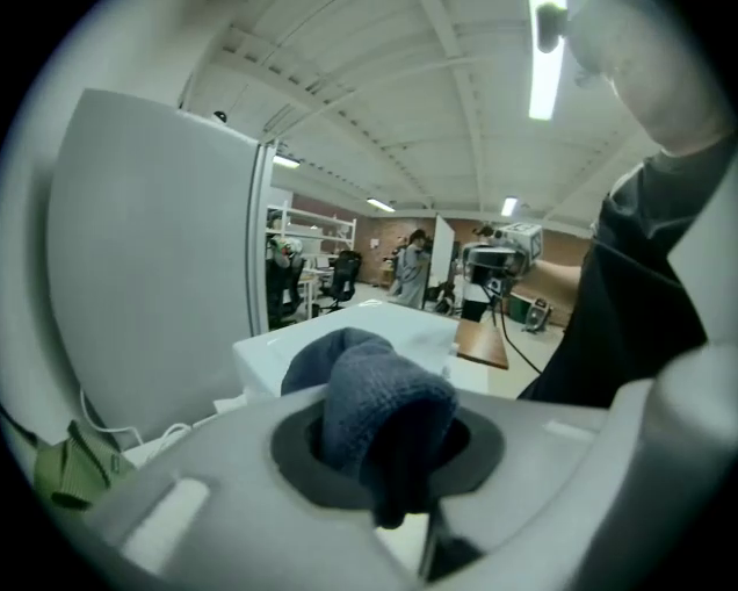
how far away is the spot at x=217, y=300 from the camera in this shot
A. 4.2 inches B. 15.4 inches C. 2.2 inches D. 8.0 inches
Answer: B
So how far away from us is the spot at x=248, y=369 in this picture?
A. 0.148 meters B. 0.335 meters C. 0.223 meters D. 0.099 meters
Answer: C
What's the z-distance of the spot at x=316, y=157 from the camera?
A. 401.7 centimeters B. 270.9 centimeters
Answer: B
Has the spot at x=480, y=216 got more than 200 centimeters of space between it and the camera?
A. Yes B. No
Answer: A
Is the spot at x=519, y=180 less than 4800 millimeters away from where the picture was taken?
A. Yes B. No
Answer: A
